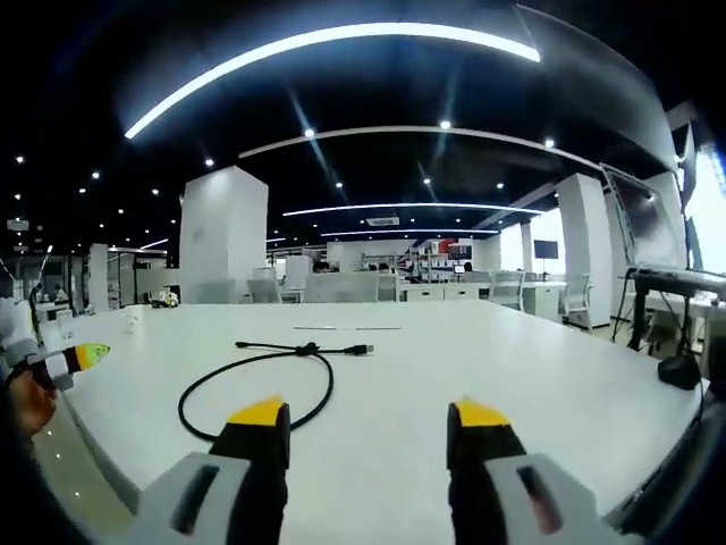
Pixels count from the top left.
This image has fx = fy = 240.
[INFO] true distance the point at column 560, row 256 to the point at column 210, row 229 (centimeters): 708
[INFO] depth diff the point at column 560, row 256 - the point at column 380, row 447 (centimeters): 422
[INFO] depth reading for the point at column 431, row 437 (centimeters): 17
[INFO] farther from lens, the point at column 210, row 229 or the point at column 530, row 193: point at column 530, row 193
[INFO] depth difference (the point at column 335, row 128 farther than the point at column 227, row 388) (centimeters): 245
[INFO] the point at column 431, row 437 to the point at column 380, row 447 straight line (centimeters): 4
